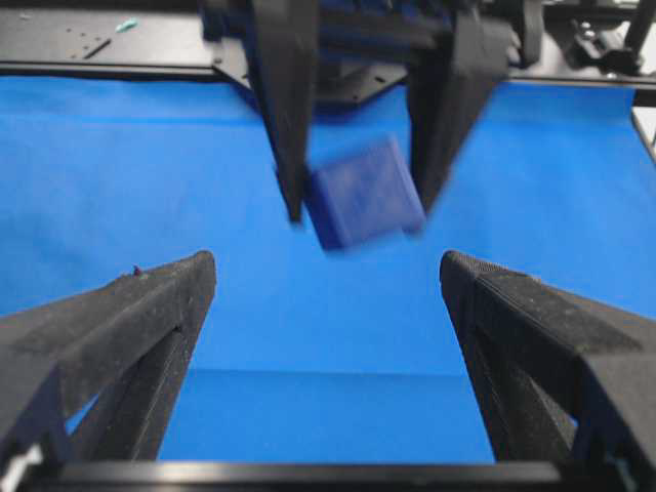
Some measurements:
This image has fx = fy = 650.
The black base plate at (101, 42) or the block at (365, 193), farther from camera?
the black base plate

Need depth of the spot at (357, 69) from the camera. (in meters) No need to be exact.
0.63 m

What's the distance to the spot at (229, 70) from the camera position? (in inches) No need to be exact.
24 in

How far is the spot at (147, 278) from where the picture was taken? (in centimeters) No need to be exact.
14 cm

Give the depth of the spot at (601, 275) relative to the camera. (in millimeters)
499 mm

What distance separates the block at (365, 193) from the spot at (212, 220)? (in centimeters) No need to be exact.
34 cm

